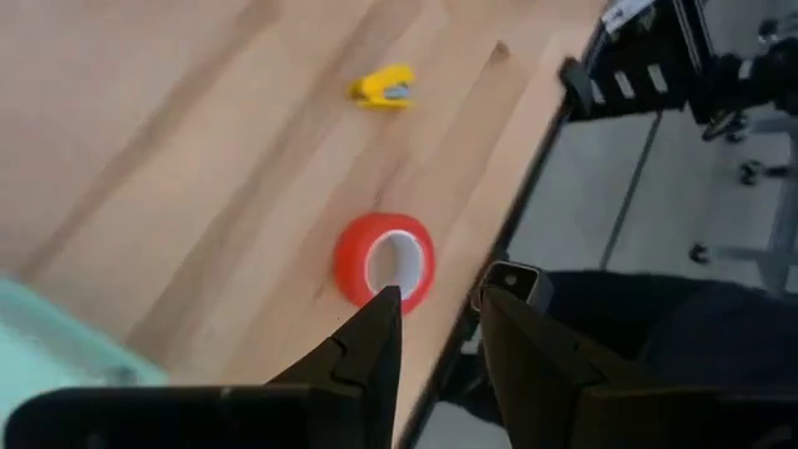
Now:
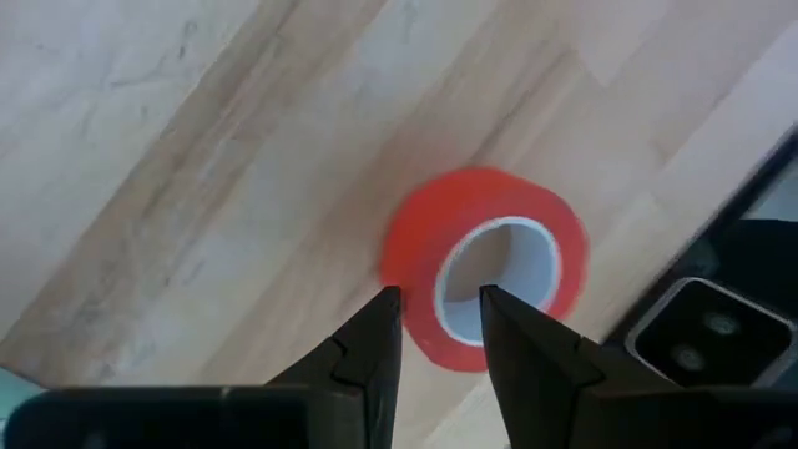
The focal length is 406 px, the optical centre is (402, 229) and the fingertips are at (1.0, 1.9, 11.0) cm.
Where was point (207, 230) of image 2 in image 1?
[243, 259]
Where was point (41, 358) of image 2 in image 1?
[152, 341]
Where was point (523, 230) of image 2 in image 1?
[402, 237]
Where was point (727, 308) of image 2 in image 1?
[514, 271]
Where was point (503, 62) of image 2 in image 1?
[376, 163]
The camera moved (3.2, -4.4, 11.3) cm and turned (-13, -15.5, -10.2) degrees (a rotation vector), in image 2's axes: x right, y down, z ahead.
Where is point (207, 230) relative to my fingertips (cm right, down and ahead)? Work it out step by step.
In image 1: (243, 259)
Lens distortion: small
With the camera's turn undone = (243, 259) rotated by (13, 15.5, 10.2) degrees = (364, 149)
Disparity in x = 364 - 207 = 157 px
Pixels from centre = 364 - 402 = -38 px
Depth = (focal length * move right - pixels from centre * move ahead) / disparity = (406 * 3.2 - (-38) * 11.3) / 157 = (1299.2 - (-429.4)) / 157 = 1728.6 / 157 = 11.0 cm
Right of the camera = (x - centre x) * depth / focal length = (207 - 402) * 11.0 / 406 = -5.3 cm
Down from the camera = (y - centre y) * depth / focal length = (230 - 229) * 11.0 / 406 = 0.0 cm
Offset = (right, down, depth) - fingertips = (-5.3, 0.0, 11.0) - (1.0, 1.9, 11.0) = (-6.3, -1.9, 0.0) cm
Between the fingers? no
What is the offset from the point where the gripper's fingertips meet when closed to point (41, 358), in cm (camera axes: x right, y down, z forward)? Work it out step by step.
In image 1: (152, 341)
Lens distortion: small
With the camera's turn undone = (152, 341) rotated by (13, 15.5, 10.2) degrees = (283, 209)
Disparity in x = 283 - 41 = 242 px
Pixels from centre = 283 - 402 = -119 px
Depth = (focal length * move right - pixels from centre * move ahead) / disparity = (406 * 3.2 - (-119) * 11.3) / 242 = (1299.2 - (-1344.7)) / 242 = 2643.9 / 242 = 10.9 cm
Right of the camera = (x - centre x) * depth / focal length = (41 - 402) * 10.9 / 406 = -9.7 cm
Down from the camera = (y - centre y) * depth / focal length = (358 - 229) * 10.9 / 406 = 3.5 cm
Offset = (right, down, depth) - fingertips = (-9.7, 3.5, 10.9) - (1.0, 1.9, 11.0) = (-10.7, 1.6, -0.1) cm
Between the fingers? no
